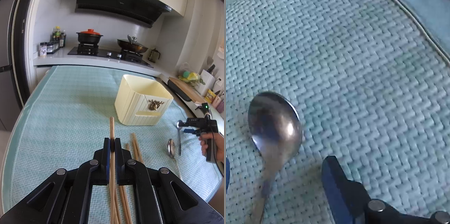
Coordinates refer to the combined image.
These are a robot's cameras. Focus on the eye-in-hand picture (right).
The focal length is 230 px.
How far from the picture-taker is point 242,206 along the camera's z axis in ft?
0.421

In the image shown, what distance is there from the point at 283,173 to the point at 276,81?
61mm

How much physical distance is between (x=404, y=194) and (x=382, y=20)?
110mm

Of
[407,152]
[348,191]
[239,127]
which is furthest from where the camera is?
[239,127]

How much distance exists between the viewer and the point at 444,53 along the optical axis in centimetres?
13.4

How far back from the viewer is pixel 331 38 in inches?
5.99

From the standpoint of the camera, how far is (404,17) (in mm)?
146

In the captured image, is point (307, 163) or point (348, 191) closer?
point (348, 191)

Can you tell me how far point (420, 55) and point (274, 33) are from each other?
106 millimetres

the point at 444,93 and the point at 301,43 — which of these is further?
the point at 301,43

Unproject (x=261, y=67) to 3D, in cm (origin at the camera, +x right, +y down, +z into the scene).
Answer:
(-5.3, -3.2, 15.6)

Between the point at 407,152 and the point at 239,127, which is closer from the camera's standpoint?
the point at 407,152

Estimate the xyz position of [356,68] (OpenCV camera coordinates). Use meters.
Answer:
(0.012, -0.027, 0.143)

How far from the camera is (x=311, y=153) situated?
132 mm

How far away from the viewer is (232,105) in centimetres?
15.1

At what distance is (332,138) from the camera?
0.435ft

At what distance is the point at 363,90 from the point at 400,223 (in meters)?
0.082

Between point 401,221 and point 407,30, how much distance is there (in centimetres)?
11.6

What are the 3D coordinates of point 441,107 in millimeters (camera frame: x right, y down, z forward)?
(61, -2, 126)

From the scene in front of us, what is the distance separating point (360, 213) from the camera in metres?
0.079

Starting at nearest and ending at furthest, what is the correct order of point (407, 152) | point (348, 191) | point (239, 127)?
1. point (348, 191)
2. point (407, 152)
3. point (239, 127)

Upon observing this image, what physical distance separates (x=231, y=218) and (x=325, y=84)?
105mm

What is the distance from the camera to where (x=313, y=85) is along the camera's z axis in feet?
0.474
